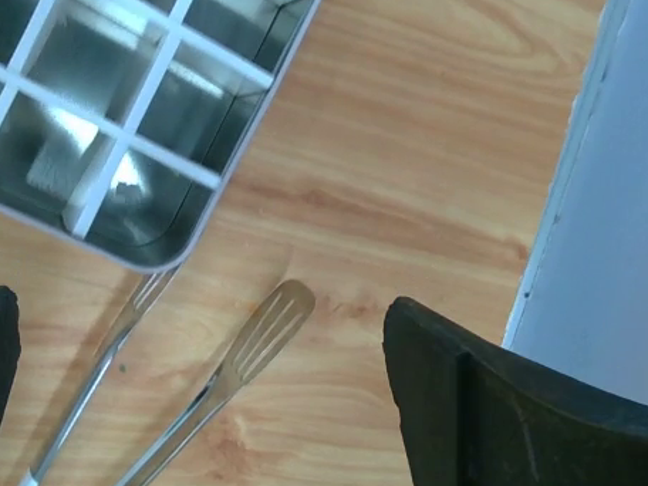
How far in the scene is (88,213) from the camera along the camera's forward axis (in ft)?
0.735

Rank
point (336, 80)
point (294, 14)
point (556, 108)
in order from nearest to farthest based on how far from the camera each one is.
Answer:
point (294, 14)
point (336, 80)
point (556, 108)

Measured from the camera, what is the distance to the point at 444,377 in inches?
4.32

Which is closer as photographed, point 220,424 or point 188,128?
point 188,128

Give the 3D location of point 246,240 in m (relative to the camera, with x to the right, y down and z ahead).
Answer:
(-0.040, -0.001, 0.312)

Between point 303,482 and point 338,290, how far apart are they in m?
0.115

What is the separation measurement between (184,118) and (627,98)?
29.3 cm

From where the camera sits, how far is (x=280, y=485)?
1.149 feet

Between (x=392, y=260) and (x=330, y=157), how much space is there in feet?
0.232

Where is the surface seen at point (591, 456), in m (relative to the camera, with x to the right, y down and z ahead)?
(0.027, 0.022, 0.068)

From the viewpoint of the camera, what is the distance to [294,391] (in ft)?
1.123

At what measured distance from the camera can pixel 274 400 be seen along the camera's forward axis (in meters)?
0.338

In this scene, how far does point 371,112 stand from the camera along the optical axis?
0.328m

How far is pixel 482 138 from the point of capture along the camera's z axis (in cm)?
36.0

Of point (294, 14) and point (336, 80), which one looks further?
point (336, 80)

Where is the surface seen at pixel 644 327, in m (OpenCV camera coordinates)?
(0.179, 0.048, 0.378)

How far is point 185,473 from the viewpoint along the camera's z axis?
1.063 feet

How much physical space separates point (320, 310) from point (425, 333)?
8.73 inches

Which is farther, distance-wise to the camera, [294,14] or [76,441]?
[76,441]

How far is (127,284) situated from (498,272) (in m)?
0.219

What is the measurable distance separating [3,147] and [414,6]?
0.714 ft

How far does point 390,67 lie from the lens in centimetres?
32.7

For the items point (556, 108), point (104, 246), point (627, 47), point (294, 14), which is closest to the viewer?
point (104, 246)
